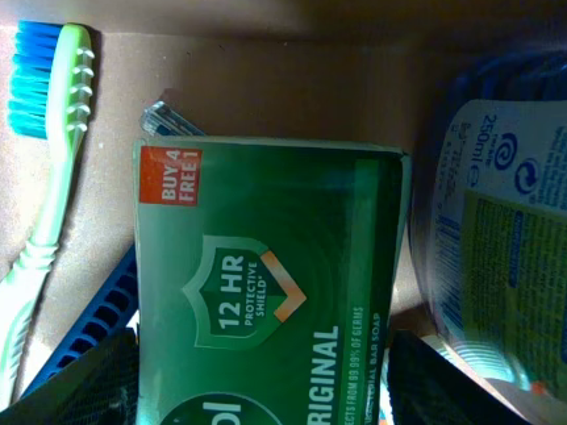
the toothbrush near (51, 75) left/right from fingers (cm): 5 left
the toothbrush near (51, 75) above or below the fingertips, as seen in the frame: above
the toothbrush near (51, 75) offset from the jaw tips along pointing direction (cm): 3
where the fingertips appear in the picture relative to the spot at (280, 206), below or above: below
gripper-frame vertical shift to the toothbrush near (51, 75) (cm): 6 up
